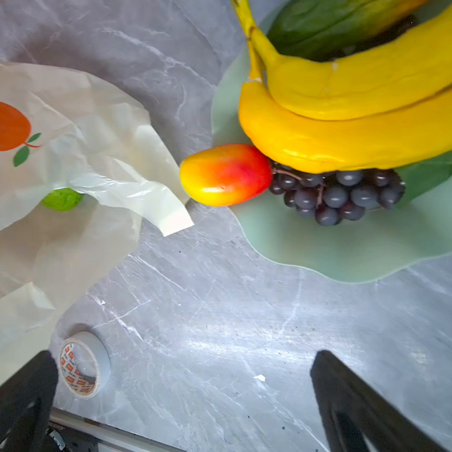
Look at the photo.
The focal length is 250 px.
1. The mango seen at 224,173 less wide than 8 cm? True or false?
true
2. From this vantage point, how far off is the pale green dish, in centimeters? Tell me briefly.
Its depth is about 21.8 cm.
